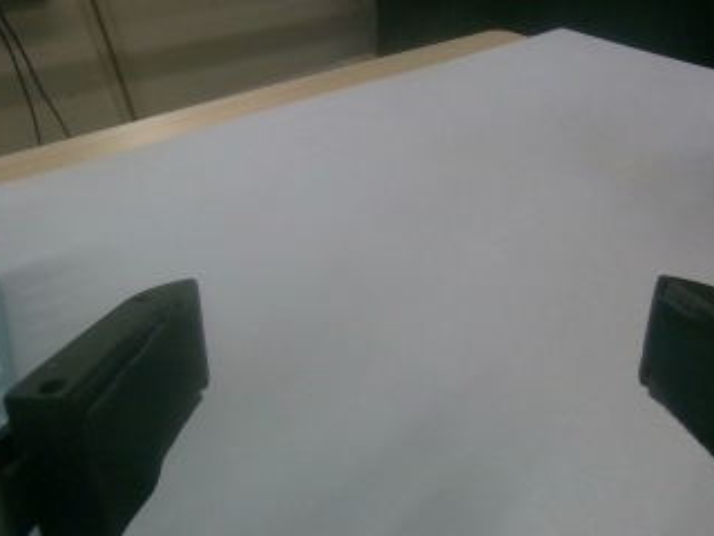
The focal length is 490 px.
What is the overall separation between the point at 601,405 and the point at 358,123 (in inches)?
11.47

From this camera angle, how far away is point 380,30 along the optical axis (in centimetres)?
148.6

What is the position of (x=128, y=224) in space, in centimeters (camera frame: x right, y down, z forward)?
(-14.2, -2.7, 30.5)

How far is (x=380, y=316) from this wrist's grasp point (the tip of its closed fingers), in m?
0.128

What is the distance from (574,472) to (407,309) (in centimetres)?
10.3

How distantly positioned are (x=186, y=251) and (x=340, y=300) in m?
0.100

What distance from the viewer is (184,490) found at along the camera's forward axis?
0.584 feet

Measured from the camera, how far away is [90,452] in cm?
6.2

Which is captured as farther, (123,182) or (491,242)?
(123,182)

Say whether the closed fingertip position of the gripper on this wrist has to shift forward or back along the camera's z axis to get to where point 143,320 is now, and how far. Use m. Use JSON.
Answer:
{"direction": "back", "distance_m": 0.033}

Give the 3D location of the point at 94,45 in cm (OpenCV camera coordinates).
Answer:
(-67.3, -57.2, 126.4)

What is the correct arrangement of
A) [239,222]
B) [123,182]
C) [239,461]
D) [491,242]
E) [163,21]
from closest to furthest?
[239,461]
[491,242]
[239,222]
[123,182]
[163,21]

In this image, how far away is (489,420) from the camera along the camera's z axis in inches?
7.66

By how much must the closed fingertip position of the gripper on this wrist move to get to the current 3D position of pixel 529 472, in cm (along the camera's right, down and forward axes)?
(5.1, 6.9, 6.5)

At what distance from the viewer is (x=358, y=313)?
0.793 feet

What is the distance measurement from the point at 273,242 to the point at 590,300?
17.7cm

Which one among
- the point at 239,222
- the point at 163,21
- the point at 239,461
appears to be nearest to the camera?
the point at 239,461

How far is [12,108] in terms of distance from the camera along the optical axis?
1.205m

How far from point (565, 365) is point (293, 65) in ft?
5.358

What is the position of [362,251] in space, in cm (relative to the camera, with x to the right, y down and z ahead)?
(0.4, -1.0, 27.9)

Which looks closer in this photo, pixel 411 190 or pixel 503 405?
pixel 503 405

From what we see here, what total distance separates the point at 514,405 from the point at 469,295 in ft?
0.215

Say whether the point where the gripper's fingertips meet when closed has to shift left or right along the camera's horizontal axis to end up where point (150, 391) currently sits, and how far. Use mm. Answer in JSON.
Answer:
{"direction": "left", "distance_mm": 46}

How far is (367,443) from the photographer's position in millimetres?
189

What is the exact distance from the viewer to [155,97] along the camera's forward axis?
1.422 metres

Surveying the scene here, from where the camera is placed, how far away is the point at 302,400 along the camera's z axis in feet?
0.673

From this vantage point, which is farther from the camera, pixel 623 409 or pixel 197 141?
pixel 197 141
